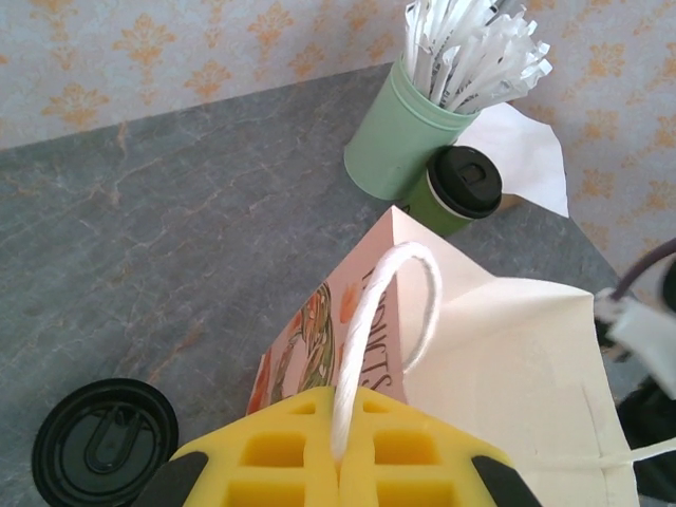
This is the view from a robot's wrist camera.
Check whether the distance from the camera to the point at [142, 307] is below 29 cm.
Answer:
no
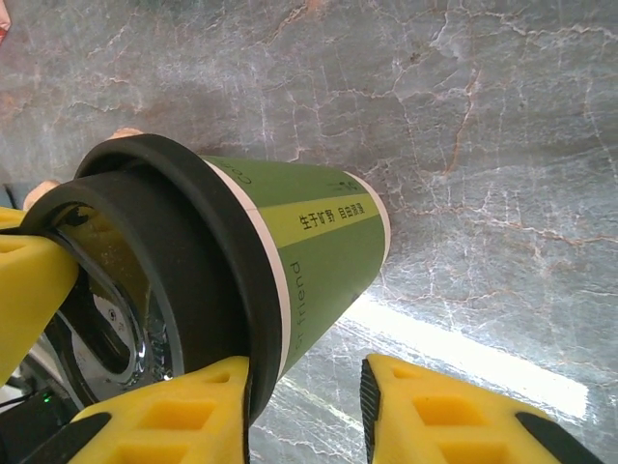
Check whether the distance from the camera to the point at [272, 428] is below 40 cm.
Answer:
yes
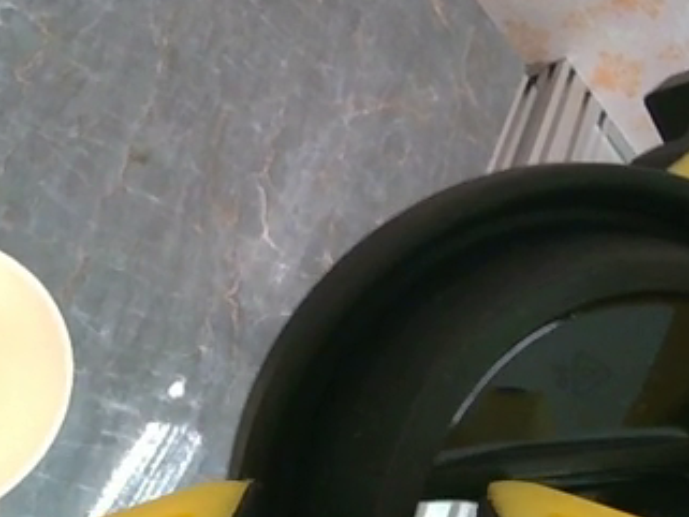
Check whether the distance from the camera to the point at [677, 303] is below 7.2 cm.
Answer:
no
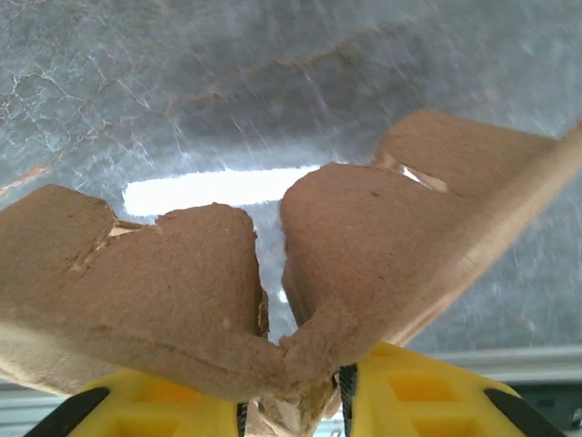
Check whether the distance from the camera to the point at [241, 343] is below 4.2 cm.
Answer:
no
